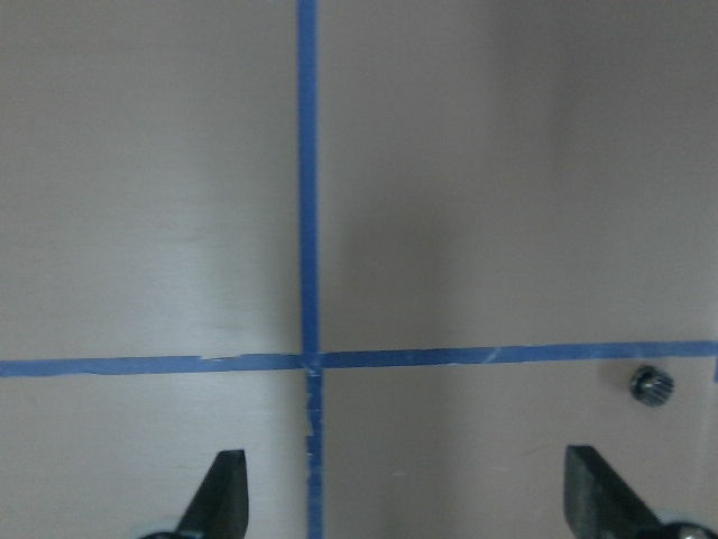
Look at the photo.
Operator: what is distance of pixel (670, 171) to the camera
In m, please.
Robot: 0.284 meters
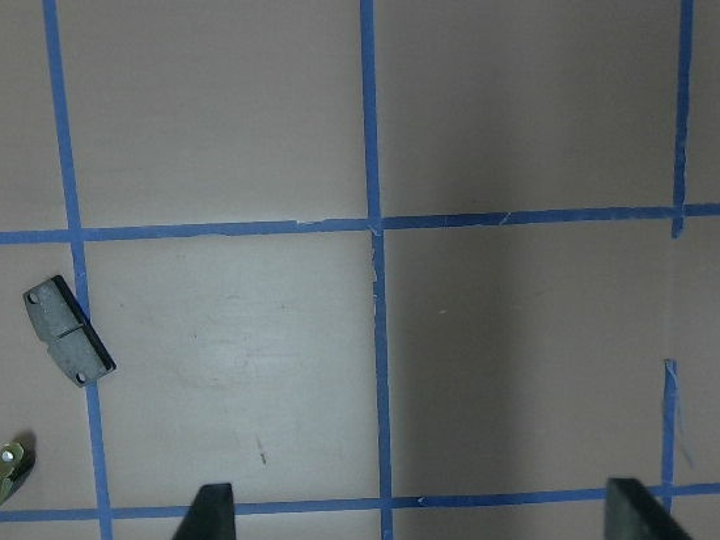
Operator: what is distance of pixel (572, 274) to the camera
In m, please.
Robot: 0.489 meters
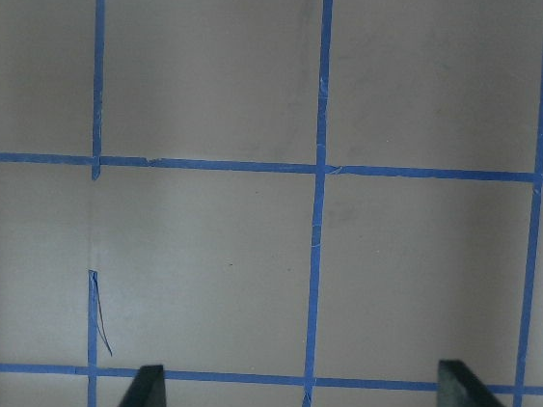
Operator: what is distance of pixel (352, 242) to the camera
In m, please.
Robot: 0.496 meters
